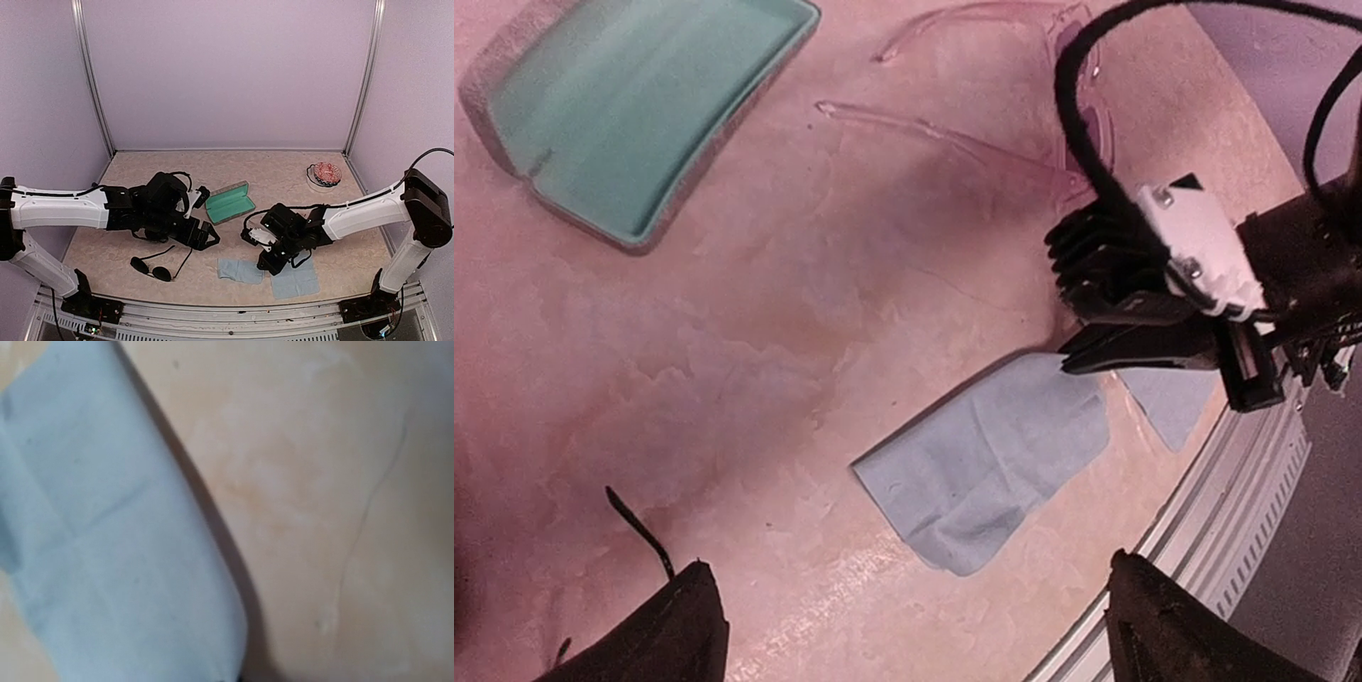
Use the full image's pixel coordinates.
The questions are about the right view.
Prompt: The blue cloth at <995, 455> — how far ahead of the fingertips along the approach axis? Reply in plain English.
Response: Estimated 12.4 cm.

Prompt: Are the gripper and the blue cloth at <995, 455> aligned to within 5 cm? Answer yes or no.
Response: no

